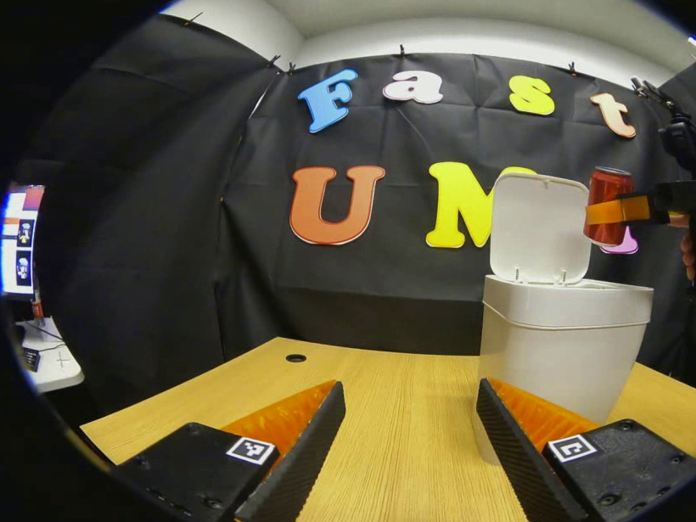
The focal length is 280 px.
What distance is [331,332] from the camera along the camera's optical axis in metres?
0.770

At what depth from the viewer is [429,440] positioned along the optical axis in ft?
0.982

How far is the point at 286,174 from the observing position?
0.855 meters

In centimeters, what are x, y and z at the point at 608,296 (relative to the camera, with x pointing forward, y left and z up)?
(16.0, -23.4, -3.5)

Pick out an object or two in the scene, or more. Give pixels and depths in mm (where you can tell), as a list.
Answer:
- white garbage bin (558, 352): 179 mm
- white side table (48, 361)
- wooden desk (393, 437): 314 mm
- lit screen (16, 242)

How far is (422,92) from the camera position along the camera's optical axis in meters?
0.775

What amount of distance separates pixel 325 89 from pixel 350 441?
1.195 metres

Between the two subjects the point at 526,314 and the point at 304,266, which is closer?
the point at 526,314

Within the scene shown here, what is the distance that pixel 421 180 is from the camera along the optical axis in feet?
2.462

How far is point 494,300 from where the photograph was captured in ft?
0.912

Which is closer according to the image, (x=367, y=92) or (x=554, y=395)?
(x=554, y=395)

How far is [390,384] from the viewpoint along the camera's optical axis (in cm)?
49.4

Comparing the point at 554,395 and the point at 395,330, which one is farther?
the point at 395,330

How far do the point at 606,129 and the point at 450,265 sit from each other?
0.884 meters

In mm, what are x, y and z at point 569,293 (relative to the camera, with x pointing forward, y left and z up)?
(176, -189, -31)

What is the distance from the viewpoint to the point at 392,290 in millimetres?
726

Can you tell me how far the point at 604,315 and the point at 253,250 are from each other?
2.801 ft

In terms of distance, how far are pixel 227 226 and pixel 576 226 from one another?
3.026 feet
